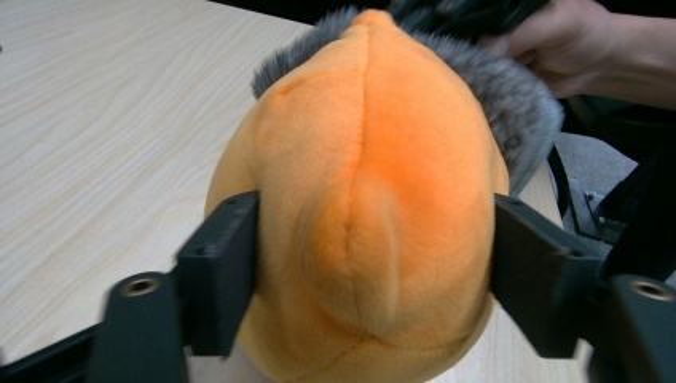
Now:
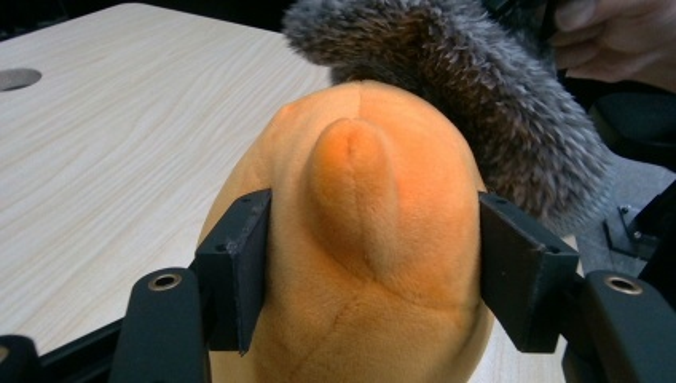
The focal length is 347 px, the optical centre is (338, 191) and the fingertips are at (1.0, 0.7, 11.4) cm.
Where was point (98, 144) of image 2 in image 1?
[71, 121]
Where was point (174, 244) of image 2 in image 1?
[161, 222]
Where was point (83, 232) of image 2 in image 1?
[60, 211]
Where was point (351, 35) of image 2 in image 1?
out of view
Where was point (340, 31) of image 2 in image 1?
out of view
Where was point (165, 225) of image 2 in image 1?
[149, 203]
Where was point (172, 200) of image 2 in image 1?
[156, 178]
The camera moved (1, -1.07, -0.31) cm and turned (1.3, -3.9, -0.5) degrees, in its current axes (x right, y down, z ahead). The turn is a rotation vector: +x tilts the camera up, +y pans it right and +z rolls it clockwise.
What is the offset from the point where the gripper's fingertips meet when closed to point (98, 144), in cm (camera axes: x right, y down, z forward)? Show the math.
Match in image 1: (71, 121)
Lens distortion: small
Corrected for the turn = (71, 121) rotated by (-1.3, 3.9, 0.5) degrees = (108, 130)
Parallax in y = 130 - 144 = -14 px
Pixels from centre = 130 - 191 = -61 px
Depth = (focal length * move down - pixels from centre * move ahead) / parallax = (347 * (-1.07) - (-61) * (-0.31)) / (-14) = (-371.29 - 18.91) / (-14) = -390.2 / (-14) = 27.9 cm
Right of the camera ~ -19.5 cm
Down from the camera ~ -3.9 cm
Offset = (right, down, depth) - fingertips = (-19.5, -3.9, 27.9) - (1.0, 0.7, 11.4) = (-20.5, -4.6, 16.5) cm
If I closed now, would that point be between the fingertips? no
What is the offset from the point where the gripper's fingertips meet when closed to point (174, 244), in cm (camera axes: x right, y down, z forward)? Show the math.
Match in image 1: (161, 222)
Lens distortion: small
Corrected for the turn = (161, 222) rotated by (-1.3, 3.9, 0.5) degrees = (189, 227)
Parallax in y = 227 - 244 = -17 px
Pixels from centre = 227 - 191 = 36 px
Depth = (focal length * move down - pixels from centre * move ahead) / parallax = (347 * (-1.07) - 36 * (-0.31)) / (-17) = (-371.29 - (-11.16)) / (-17) = -360.13 / (-17) = 21.2 cm
Right of the camera = (x - centre x) * depth / focal length = (174 - 338) * 21.2 / 347 = -10.0 cm
Down from the camera = (y - centre y) * depth / focal length = (244 - 191) * 21.2 / 347 = 3.2 cm
Offset = (right, down, depth) - fingertips = (-10.0, 3.2, 21.2) - (1.0, 0.7, 11.4) = (-11.0, 2.5, 9.8) cm
If I closed now, would that point be between the fingertips? no
